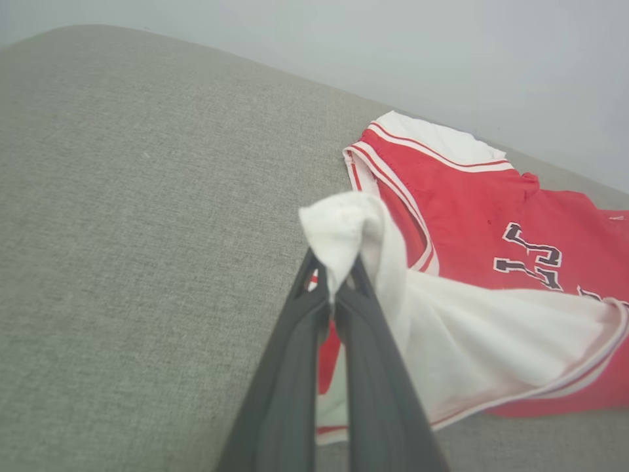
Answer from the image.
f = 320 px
**How far off is the spot at (x=295, y=116) from whoever took this picture?**
329mm

**Distance of the spot at (x=19, y=452) from the lens?**
131mm

**Of the spot at (x=43, y=149) and the spot at (x=164, y=89), which has the smaller depth?**
The spot at (x=43, y=149)

**i need the depth for the spot at (x=620, y=196)**
437mm

**Out of the spot at (x=505, y=416) and the spot at (x=434, y=26), which one is the farther away?**
The spot at (x=434, y=26)

